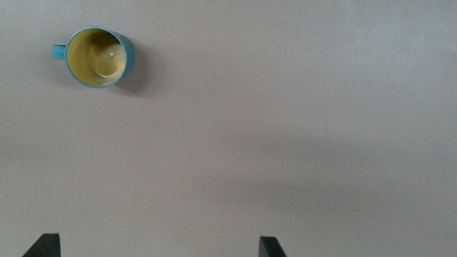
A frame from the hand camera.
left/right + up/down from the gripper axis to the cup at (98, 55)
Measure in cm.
Shift 12.4 centimeters left and 11.9 centimeters up.
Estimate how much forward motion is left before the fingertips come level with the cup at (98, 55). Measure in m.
Looks like 0.394 meters.
